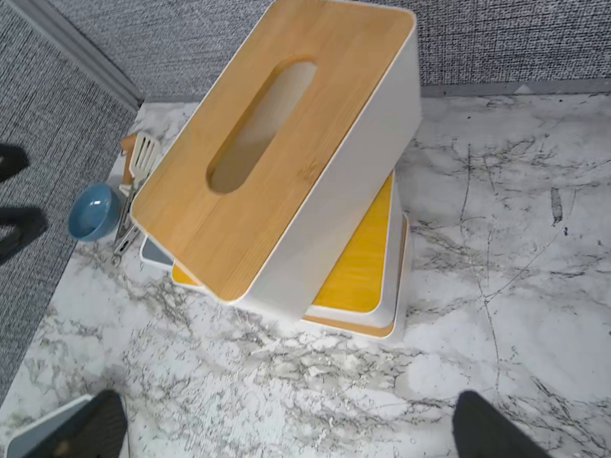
Question: What would you say the width of the bamboo-lidded tissue box seen at (253, 201) is? Answer in a sentence.
Answer: The bamboo-lidded tissue box seen at (253, 201) has a width of 21.1 centimetres.

Question: Checking: how far is the bamboo-lidded tissue box seen at (253, 201) from the blue bowl seen at (95, 209)? Answer in a sentence.
Answer: The real-world distance between the bamboo-lidded tissue box seen at (253, 201) and the blue bowl seen at (95, 209) is approximately 63.5 centimetres.

Question: Give me the depth of the blue bowl seen at (95, 209). Answer in a sentence.
Answer: The depth of the blue bowl seen at (95, 209) is 72.3 centimetres.

Question: Camera-to-bamboo-lidded tissue box seen at (253, 201) range? Answer in a sentence.
Answer: The bamboo-lidded tissue box seen at (253, 201) sits 21.8 centimetres from the camera.

